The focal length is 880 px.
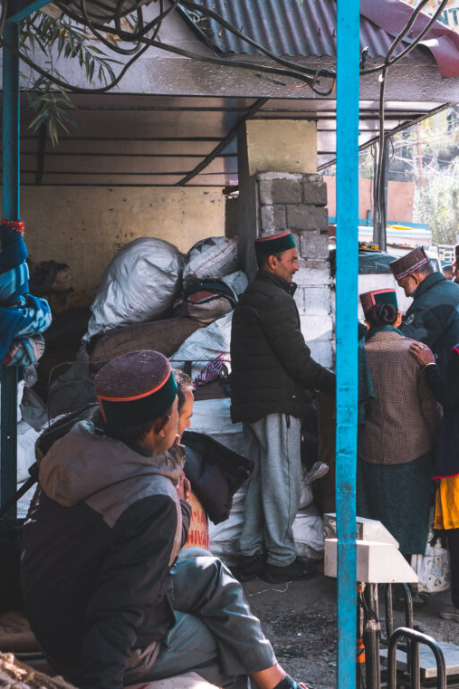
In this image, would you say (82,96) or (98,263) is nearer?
(82,96)

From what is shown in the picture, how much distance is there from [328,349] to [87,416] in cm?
299

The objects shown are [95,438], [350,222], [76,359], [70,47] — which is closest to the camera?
[350,222]

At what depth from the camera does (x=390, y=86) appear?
5.85 meters

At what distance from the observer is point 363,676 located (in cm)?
375

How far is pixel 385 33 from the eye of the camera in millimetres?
6012

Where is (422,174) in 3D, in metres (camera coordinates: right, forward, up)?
(8.05, 36.75, 7.11)

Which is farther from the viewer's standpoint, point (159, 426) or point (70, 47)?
point (70, 47)

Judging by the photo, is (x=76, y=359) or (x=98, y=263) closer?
(x=76, y=359)

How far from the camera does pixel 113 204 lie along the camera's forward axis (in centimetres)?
912

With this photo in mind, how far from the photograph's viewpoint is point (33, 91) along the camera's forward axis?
526cm

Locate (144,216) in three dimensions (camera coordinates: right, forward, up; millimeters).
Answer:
(-886, 9209, 1330)

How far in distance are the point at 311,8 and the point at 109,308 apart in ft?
8.73

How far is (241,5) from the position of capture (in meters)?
5.98

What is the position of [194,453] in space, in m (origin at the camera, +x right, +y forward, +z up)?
(-0.17, 4.28, -0.52)

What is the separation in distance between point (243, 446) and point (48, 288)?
331cm

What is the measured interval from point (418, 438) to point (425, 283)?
107 centimetres

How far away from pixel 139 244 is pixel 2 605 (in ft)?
13.7

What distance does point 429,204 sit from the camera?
38.6 metres

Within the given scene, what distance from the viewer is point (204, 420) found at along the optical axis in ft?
19.0

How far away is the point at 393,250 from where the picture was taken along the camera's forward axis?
12.3 m

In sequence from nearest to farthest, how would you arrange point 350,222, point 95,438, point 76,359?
point 350,222 → point 95,438 → point 76,359

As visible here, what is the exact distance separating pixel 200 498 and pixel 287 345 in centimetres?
149
